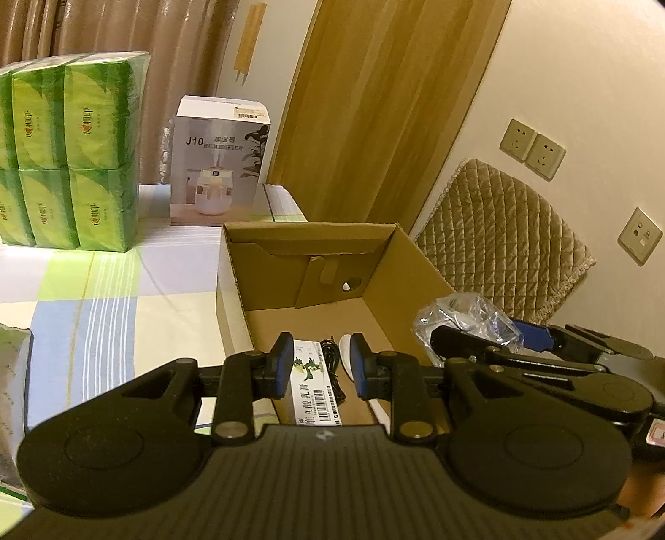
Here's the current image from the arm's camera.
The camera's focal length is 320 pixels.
| the desk at (98,299) z-depth | 0.305 meters. |
| depth to the white labelled packet at (316,387) | 0.271 meters. |
| the humidifier carton at (219,164) depth estimate | 0.408 meters. |
| depth difference (point (525,239) farther than point (321,44)) | 0.135 meters. |
| camera depth of point (113,284) | 0.328 meters. |
| point (329,519) depth estimate | 0.038 meters. |
| point (209,196) depth estimate | 0.437 meters. |
